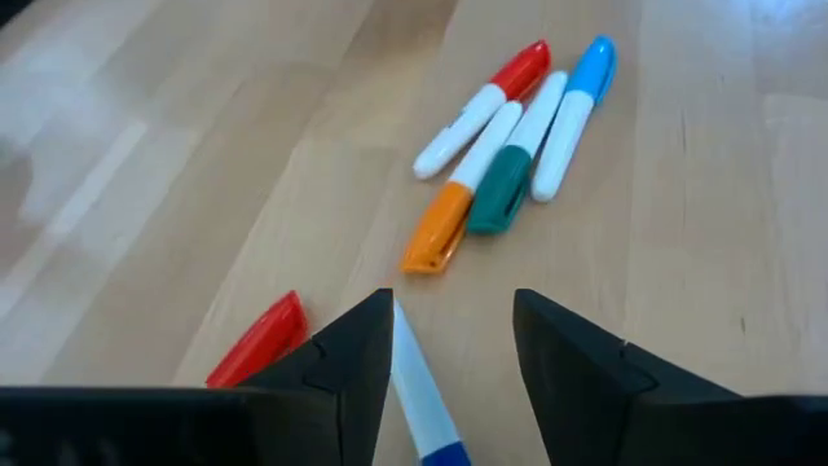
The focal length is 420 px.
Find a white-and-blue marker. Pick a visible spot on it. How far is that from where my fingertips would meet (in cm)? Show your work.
Where the fingertips would meet: at (456, 310), depth ≈ 11.0 cm
White-and-blue marker: at (421, 387), depth ≈ 12.2 cm
Forward = object depth − fingertip depth = 12.2 − 11.0 = 1.2 cm
Right of the fingertips ≈ -0.9 cm
Down from the fingertips ≈ 2.5 cm
Distance = √(forward² + right² + down²) = √(1.2² + (-0.9)² + 2.5²) = 2.9 cm
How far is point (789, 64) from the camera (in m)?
0.180
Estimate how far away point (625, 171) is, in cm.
16.2
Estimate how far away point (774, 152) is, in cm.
15.8
